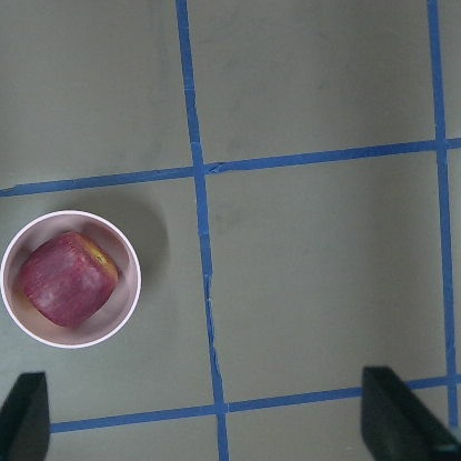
Aligning the TCP with the bowl seen at (x=108, y=321) requires a shift to the left.
The off-center distance of the apple from the gripper centerline is 9.9 centimetres to the left.
The approach depth from the fingertips to the apple is about 29.5 centimetres.
In the pointing direction, the distance still to close between the jaws and the bowl seen at (x=108, y=321) is 31.0 centimetres.
